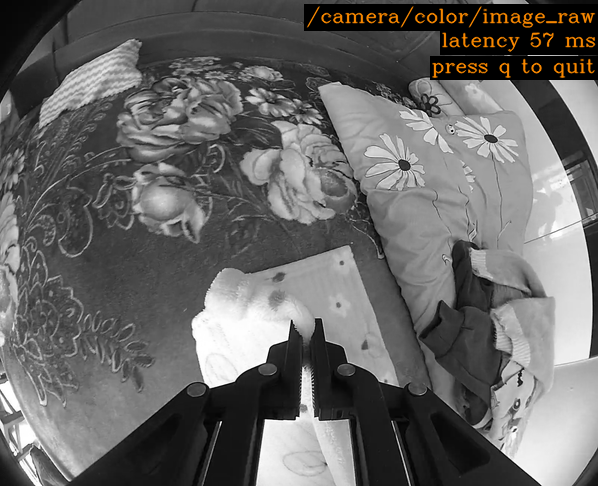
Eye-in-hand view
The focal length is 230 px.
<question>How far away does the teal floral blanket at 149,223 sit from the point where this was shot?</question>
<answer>22.6 cm</answer>
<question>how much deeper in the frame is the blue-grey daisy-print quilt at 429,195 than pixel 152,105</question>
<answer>11.2 cm</answer>
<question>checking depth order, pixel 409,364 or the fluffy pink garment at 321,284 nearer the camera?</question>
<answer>The fluffy pink garment at 321,284</answer>
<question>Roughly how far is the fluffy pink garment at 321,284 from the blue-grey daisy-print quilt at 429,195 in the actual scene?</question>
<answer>26.2 cm</answer>
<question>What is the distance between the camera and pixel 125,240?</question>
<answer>20.7 cm</answer>
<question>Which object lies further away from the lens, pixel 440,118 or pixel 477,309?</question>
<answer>Pixel 440,118</answer>
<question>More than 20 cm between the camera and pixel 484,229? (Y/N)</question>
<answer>Y</answer>
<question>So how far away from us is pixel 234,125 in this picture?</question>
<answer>30.6 cm</answer>
